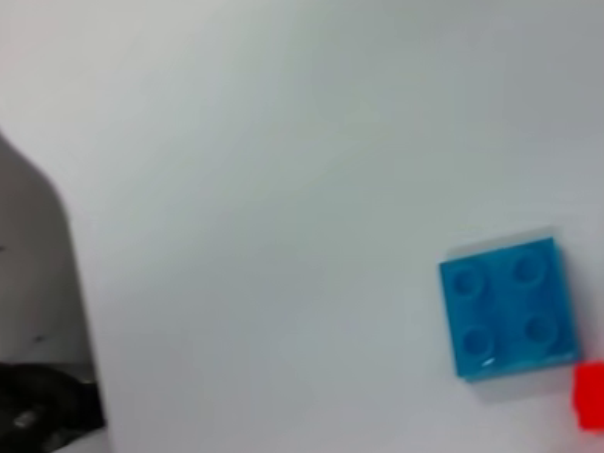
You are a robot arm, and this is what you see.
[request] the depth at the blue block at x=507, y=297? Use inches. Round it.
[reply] Approx. 10 in.
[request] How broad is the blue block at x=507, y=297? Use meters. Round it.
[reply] Approx. 0.03 m.
